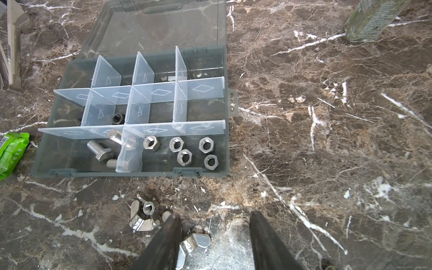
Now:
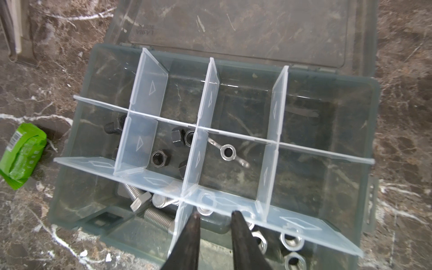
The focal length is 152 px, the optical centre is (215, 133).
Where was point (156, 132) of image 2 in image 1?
[115, 112]
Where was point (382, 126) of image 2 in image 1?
[250, 74]
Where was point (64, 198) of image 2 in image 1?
[44, 161]
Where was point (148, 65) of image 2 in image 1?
[103, 65]
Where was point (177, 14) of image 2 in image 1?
[126, 43]
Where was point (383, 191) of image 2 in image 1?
[257, 107]
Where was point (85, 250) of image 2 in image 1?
[60, 215]
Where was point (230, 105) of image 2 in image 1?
hidden
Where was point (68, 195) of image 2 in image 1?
[47, 160]
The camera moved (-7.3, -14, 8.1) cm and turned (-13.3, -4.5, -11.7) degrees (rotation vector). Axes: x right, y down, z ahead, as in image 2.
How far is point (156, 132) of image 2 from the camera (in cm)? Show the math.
In image 1: (115, 112)
Lens distortion: small
Without the rotation = (115, 112) rotated by (13.3, 4.5, 11.7) degrees = (135, 56)
Disparity in y = 56 - 132 = -76 px
Pixels from centre = 56 - 133 = -77 px
Depth = (focal length * move down - pixels from centre * move ahead) / disparity = (152 * (-14) - (-77) * 8.1) / (-76) = (-2128 - (-623.7)) / (-76) = -1504.3 / (-76) = 19.8 cm
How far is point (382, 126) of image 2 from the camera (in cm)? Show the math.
In image 1: (250, 74)
Lens distortion: small
Without the rotation = (250, 74) rotated by (13.3, 4.5, 11.7) degrees = (285, 38)
Disparity in x = 285 - 382 = -97 px
Pixels from centre = 285 - 215 = 70 px
Depth = (focal length * move right - pixels from centre * move ahead) / disparity = (152 * (-7.3) - 70 * 8.1) / (-97) = (-1109.6 - 567) / (-97) = -1676.6 / (-97) = 17.3 cm
